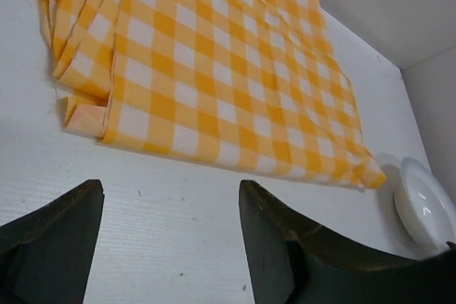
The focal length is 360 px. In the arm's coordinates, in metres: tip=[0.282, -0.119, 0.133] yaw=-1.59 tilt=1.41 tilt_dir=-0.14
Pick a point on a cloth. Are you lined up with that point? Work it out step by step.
Cloth: pixel (192, 54)
Going straight down, the gripper lands at: (65, 246)
Gap right in the image ≈ 0.096 m
Gap up in the image ≈ 0.207 m
Image right, in the arm's axes = (cos(yaw), sin(yaw)) = (cos(-1.59), sin(-1.59)) = (-0.019, -1.000)
Image up, in the arm's axes = (-sin(yaw), cos(yaw)) = (1.000, -0.019)
Move = gap right * image right + gap up * image up = 0.096 * (-0.019, -1.000) + 0.207 * (1.000, -0.019) = (0.205, -0.100) m
Goal = tip + move = (0.282, -0.119) + (0.205, -0.100) = (0.487, -0.219) m
Distance to move = sqrt(0.205^2 + (-0.100)^2) = 0.228 m
Lined up (within 0.02 m)? 0.228 >= 0.02, so no
